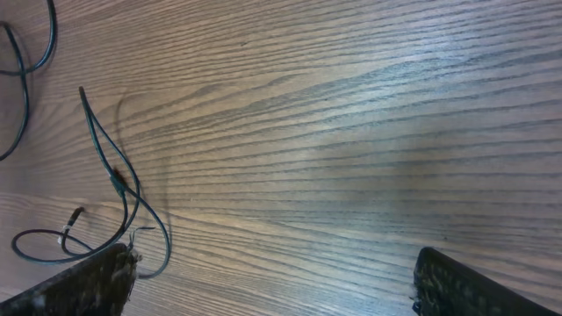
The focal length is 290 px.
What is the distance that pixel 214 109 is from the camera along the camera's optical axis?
0.26 m

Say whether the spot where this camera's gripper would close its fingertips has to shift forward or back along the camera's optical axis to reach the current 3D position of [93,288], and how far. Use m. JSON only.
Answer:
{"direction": "back", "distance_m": 0.022}

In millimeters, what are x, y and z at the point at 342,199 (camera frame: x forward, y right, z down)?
(217, 48, 33)

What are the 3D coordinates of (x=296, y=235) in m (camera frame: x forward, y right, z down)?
(0.237, 0.015, 0.066)

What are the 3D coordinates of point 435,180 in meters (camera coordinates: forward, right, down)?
(0.188, 0.105, 0.016)

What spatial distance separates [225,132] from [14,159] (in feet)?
1.22

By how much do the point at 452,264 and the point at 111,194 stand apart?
13.72 inches

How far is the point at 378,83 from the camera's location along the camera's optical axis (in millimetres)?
196

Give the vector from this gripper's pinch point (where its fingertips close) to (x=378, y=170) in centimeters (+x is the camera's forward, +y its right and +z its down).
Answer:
(10.8, 7.2, -2.5)

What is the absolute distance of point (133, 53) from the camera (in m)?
0.29

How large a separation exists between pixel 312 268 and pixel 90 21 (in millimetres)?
342

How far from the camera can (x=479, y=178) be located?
7.01 inches

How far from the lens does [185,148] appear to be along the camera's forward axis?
0.901 ft

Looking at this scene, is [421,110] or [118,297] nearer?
[118,297]

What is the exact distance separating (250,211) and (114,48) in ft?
0.74

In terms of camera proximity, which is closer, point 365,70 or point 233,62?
point 365,70

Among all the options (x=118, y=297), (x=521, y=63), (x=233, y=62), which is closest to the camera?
(x=118, y=297)

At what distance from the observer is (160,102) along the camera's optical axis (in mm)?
281

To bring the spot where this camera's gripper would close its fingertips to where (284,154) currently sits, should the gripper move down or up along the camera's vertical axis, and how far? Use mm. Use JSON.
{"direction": "up", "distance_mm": 36}

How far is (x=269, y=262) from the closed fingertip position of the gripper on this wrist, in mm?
167

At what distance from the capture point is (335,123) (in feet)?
0.69

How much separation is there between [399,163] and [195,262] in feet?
0.71

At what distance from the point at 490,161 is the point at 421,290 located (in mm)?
124

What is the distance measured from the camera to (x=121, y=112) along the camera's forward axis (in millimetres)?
306

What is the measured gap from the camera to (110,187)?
32.9cm

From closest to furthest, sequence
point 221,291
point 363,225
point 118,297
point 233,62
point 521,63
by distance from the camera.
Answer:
point 118,297 → point 521,63 → point 363,225 → point 233,62 → point 221,291
